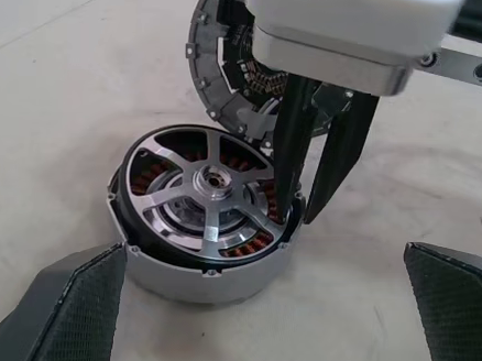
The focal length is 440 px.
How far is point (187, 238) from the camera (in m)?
0.18
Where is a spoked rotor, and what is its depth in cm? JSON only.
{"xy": [208, 184], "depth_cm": 19.8}
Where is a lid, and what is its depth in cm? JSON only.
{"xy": [215, 52], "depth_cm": 19.5}
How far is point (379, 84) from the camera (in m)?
0.10
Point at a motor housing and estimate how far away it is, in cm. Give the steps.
Pixel: (196, 279)
Opposite edges: (117, 171), (283, 265)
Size in the image = √((283 - 117)² + (265 - 171)²) = 191 px
Physical size ≈ 8.5 cm
Distance from the camera = focal length · physical size / size in the image = 440 · 8.5 / 191 = 19.6 cm
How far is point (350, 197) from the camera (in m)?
0.26
